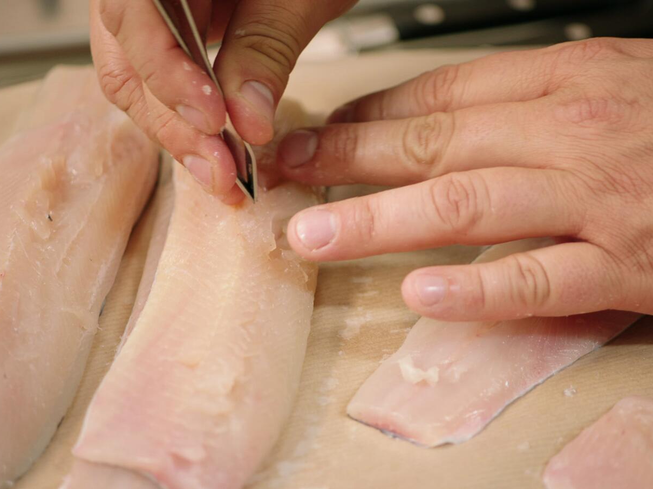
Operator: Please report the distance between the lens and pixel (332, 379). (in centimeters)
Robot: 27.7cm
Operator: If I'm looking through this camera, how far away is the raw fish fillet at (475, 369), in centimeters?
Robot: 27.0cm
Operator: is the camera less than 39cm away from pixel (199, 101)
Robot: yes
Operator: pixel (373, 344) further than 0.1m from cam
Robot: yes
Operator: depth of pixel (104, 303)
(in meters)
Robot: 0.310m
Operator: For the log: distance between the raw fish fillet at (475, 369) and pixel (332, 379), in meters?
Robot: 0.046m
